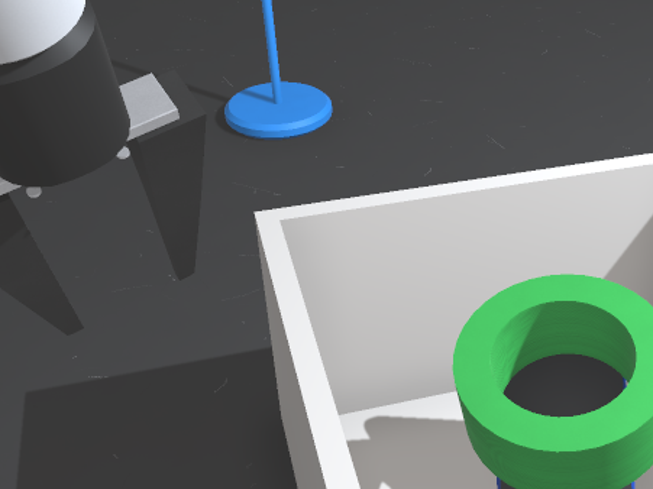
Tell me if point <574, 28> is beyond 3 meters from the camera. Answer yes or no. No
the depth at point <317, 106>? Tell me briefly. The camera is 0.996 meters from point <317, 106>.
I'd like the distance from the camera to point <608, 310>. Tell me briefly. Estimated at 0.462 meters.
